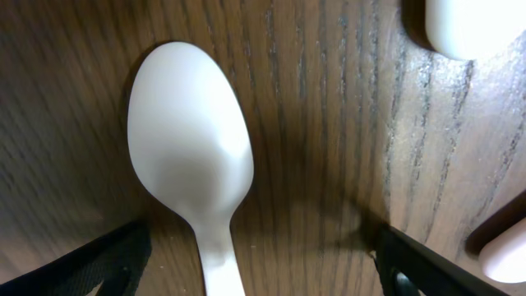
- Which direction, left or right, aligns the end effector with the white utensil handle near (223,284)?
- left
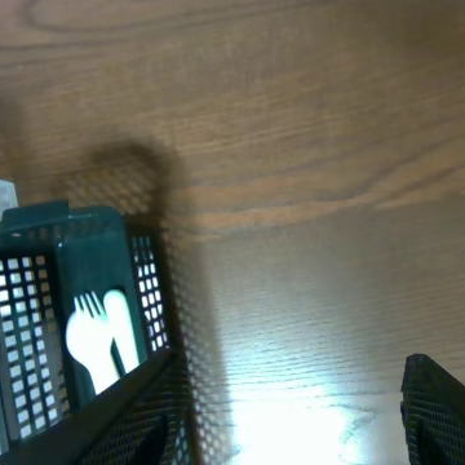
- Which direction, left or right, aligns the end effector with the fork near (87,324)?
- left
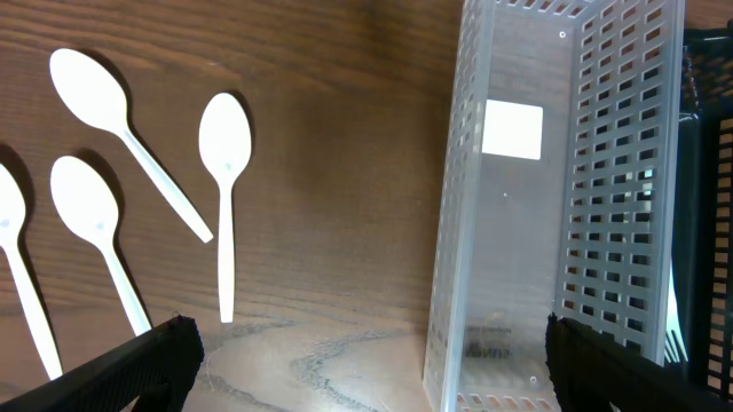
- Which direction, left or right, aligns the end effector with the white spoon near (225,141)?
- left
